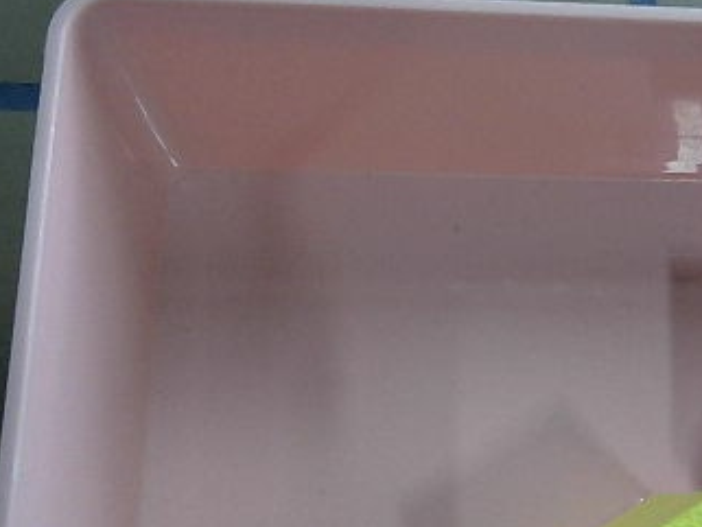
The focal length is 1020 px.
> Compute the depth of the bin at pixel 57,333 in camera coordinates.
~244 mm
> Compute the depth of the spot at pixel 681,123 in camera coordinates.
~304 mm
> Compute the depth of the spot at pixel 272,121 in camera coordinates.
~307 mm
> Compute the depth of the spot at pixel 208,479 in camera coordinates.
~317 mm
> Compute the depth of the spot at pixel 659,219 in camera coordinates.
~340 mm
